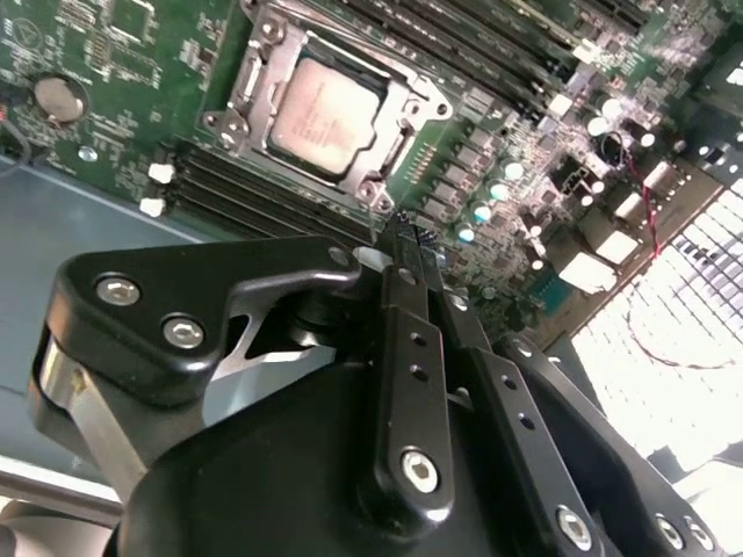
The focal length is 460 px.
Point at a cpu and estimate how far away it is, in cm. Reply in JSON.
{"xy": [325, 117], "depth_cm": 21.0}
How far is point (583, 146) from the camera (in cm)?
22.2
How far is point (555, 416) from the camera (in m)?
0.099
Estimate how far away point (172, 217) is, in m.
0.248
